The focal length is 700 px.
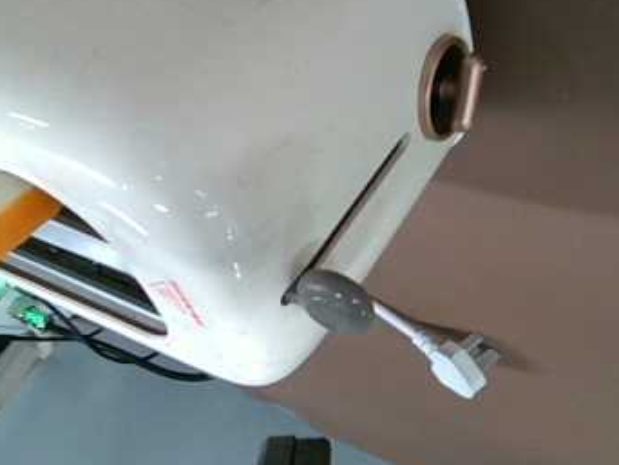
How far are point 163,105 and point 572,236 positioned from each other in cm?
22.4

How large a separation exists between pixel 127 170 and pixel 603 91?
0.18m

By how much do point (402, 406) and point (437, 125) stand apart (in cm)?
40.6

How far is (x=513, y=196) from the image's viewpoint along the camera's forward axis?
1.103ft

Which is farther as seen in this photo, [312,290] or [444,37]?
[444,37]

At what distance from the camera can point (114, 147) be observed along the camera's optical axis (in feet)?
0.61

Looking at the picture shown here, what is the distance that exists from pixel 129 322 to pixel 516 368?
280 mm

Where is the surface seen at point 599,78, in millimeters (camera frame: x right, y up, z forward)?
(112, 59, 262)

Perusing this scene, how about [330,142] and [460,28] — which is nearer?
[330,142]

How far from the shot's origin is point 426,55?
236 mm

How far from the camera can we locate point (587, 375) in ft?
1.37

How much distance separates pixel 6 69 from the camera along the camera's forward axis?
0.21m

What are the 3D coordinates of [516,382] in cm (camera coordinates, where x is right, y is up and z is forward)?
(14.2, -10.2, 47.0)

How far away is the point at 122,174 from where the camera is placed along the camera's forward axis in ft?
0.61

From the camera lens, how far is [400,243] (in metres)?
0.42

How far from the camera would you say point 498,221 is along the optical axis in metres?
0.36

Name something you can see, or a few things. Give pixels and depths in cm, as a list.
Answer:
- grey knob (339, 303): 19.5 cm
- round brown dial (451, 87): 24.8 cm

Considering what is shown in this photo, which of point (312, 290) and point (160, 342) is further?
point (160, 342)
